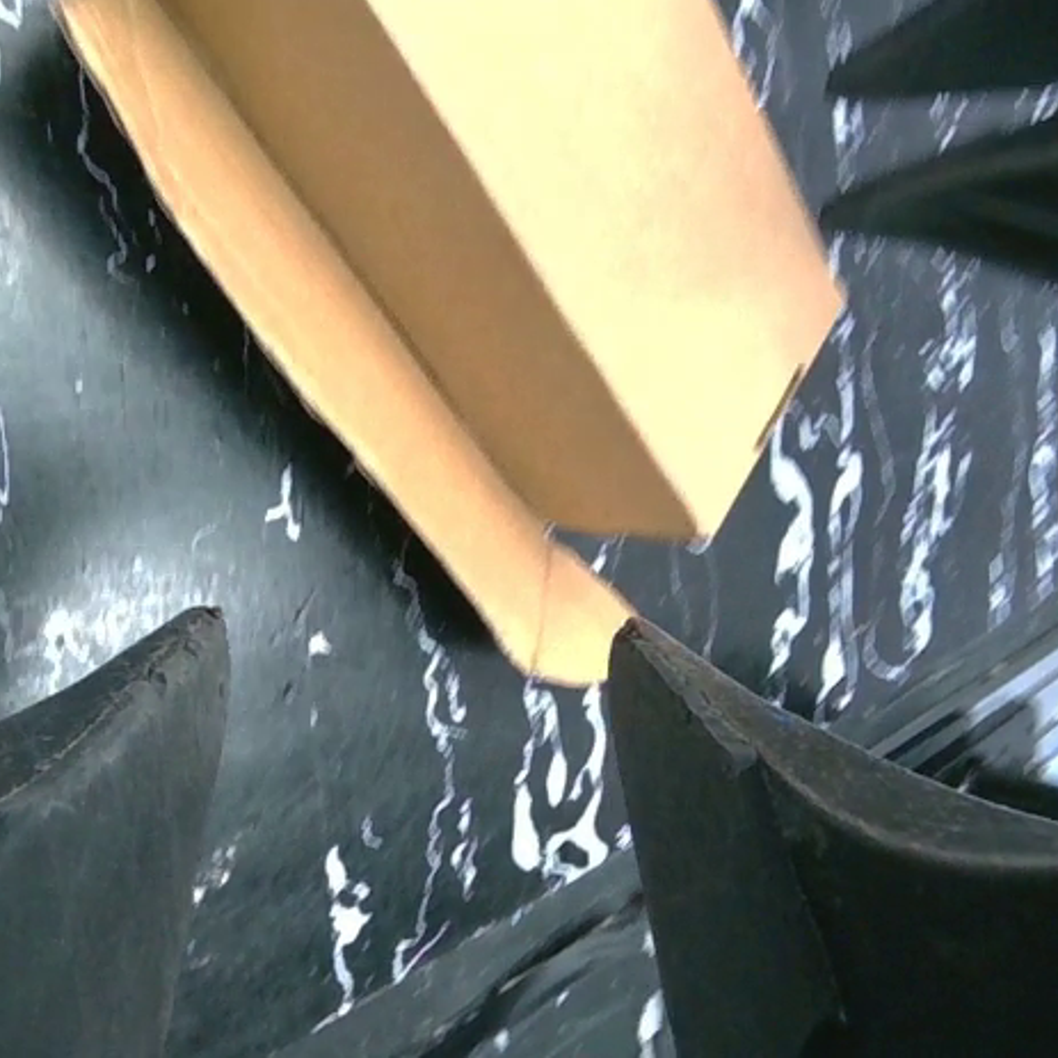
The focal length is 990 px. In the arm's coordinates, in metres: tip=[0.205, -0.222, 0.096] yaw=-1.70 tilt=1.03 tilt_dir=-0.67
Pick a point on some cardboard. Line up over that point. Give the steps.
Cardboard: pixel (465, 165)
Spot straight below the gripper: (168, 586)
Offset right in the image ≈ 0.038 m
Offset up in the image ≈ 0.084 m
Image right, in the arm's axes = (cos(yaw), sin(yaw)) = (cos(-1.70), sin(-1.70)) = (-0.129, -0.992)
Image up, in the arm's axes = (-sin(yaw), cos(yaw)) = (0.992, -0.129)
Move = offset right × image right + offset up × image up = 0.038 × (-0.129, -0.992) + 0.084 × (0.992, -0.129) = (0.078, -0.049) m
Goal = tip + move = (0.205, -0.222) + (0.078, -0.049) = (0.283, -0.271) m
Length of the move = √(0.078² + (-0.049)²) = 0.092 m
Lined up before the move (within 0.02 m)? 0.092 ≥ 0.02, so no
